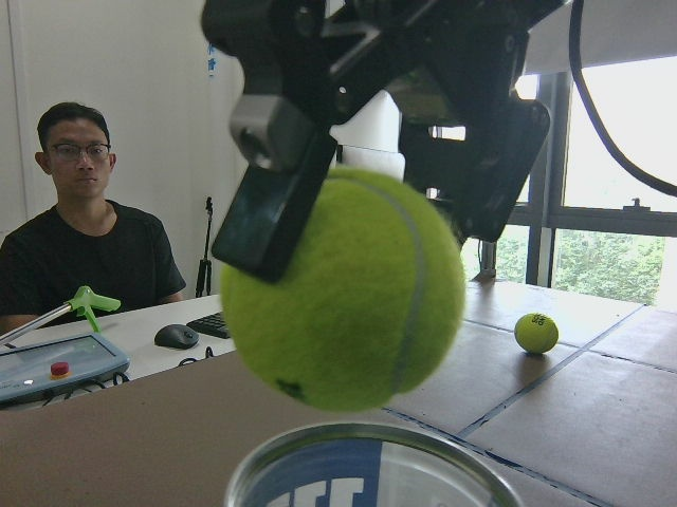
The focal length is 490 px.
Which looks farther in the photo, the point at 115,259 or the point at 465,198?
the point at 115,259

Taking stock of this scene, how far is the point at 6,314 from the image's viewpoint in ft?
4.039

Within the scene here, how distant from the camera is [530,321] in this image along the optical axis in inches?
31.31

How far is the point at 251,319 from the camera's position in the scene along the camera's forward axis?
0.138 meters

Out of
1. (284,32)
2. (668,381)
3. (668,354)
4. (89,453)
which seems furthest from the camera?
(668,354)

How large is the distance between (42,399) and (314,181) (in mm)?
911

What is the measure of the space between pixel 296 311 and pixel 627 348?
2.878 ft

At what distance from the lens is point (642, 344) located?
2.786ft

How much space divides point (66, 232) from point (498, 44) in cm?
141.8

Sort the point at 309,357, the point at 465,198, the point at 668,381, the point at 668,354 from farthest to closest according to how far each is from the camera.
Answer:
the point at 668,354 → the point at 668,381 → the point at 465,198 → the point at 309,357

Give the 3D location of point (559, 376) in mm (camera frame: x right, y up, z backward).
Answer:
(322, -177, -717)

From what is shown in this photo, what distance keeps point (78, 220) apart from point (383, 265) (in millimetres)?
1433

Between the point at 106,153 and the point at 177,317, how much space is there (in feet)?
1.644

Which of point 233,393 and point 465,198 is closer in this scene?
point 465,198

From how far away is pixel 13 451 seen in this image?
51.1 centimetres

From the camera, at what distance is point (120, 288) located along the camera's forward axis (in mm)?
1399

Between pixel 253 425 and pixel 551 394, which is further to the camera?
pixel 551 394

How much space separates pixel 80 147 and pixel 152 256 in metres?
0.365

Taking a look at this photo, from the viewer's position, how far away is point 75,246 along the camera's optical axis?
134.2cm

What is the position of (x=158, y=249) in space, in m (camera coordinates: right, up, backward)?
(-0.555, 0.018, -1.511)

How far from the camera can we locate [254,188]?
5.11 inches

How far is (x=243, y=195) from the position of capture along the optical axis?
0.130 meters

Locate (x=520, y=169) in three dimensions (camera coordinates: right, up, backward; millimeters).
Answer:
(71, 34, -192)
